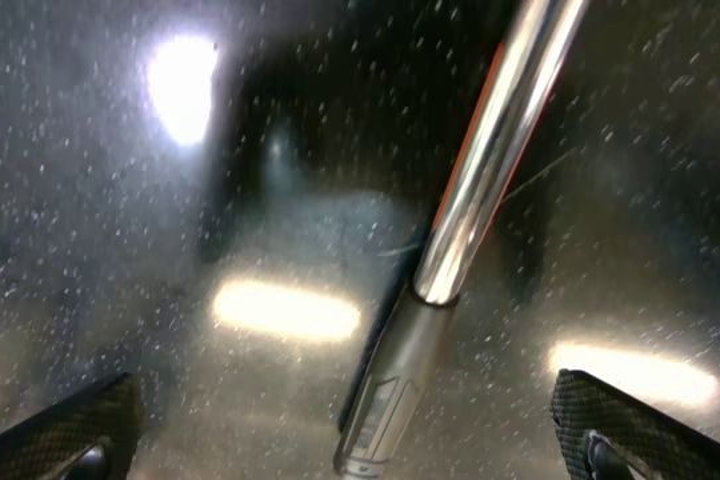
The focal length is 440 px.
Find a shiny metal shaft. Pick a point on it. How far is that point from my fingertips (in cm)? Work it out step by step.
Where the fingertips would meet: pixel (349, 378), depth ≈ 9.9 cm
Shiny metal shaft: pixel (544, 44), depth ≈ 7.0 cm
Ahead = object depth − fingertip depth = 7.0 − 9.9 = -2.9 cm
Right of the fingertips ≈ 3.1 cm
Down from the fingertips ≈ -6.3 cm
Distance = √(ahead² + right² + down²) = √((-2.9)² + 3.1² + (-6.3)²) = 7.6 cm
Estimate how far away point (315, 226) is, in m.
0.10
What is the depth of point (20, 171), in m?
0.10
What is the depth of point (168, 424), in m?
0.15
